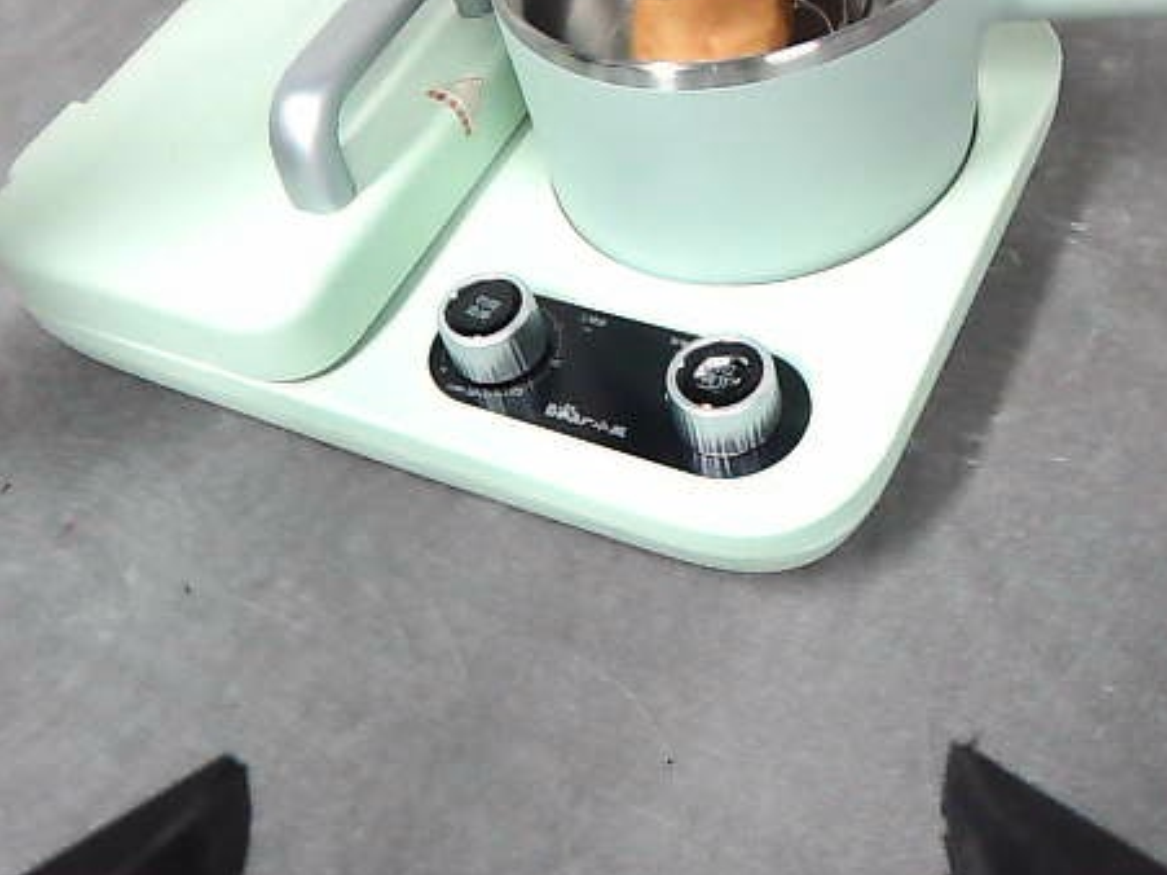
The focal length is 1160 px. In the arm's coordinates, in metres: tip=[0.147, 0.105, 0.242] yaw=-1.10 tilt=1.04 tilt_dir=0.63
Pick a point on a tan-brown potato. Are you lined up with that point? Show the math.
Tan-brown potato: pixel (707, 11)
Going straight down, the gripper lands: below the image
Error right in the image ≈ 0.012 m
Error up in the image ≈ 0.277 m
Image right, in the arm's axes = (cos(yaw), sin(yaw)) = (cos(-1.10), sin(-1.10)) = (0.454, -0.891)
Image up, in the arm's axes = (-sin(yaw), cos(yaw)) = (0.891, 0.454)
Move = error right × image right + error up × image up = 0.012 × (0.454, -0.891) + 0.277 × (0.891, 0.454) = (0.252, 0.115) m
Goal = tip + move = (0.147, 0.105) + (0.252, 0.115) = (0.399, 0.220) m
Distance to move = √(0.252² + 0.115²) = 0.277 m
Lined up (within 0.02 m)? 0.277 ≥ 0.02, so no
